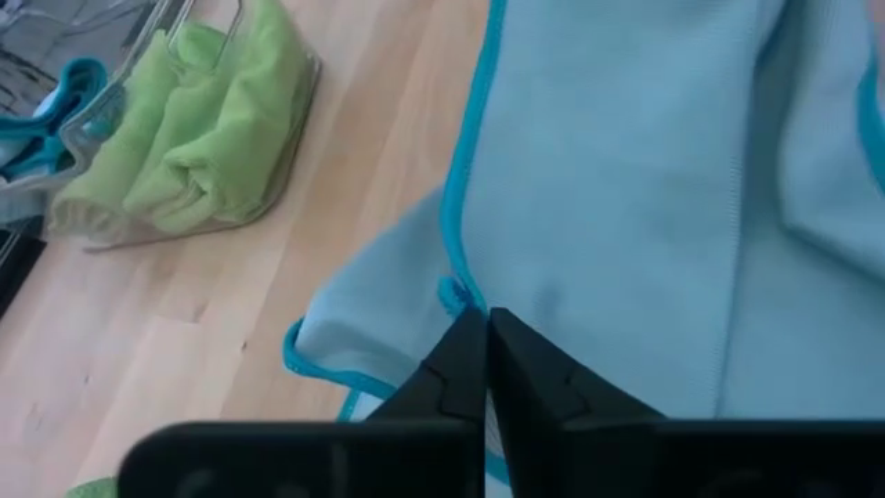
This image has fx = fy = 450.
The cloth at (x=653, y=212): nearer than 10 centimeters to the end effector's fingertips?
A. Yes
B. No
A
